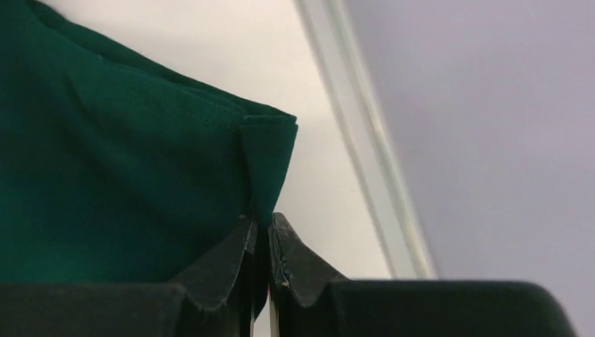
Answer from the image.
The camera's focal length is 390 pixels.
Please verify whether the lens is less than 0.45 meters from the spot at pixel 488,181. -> yep
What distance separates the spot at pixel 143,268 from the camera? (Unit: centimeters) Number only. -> 19.1
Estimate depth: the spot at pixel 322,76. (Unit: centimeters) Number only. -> 30.5
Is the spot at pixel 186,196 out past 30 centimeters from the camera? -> nope
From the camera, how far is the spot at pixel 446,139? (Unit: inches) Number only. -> 12.5
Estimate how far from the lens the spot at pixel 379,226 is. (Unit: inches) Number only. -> 12.3
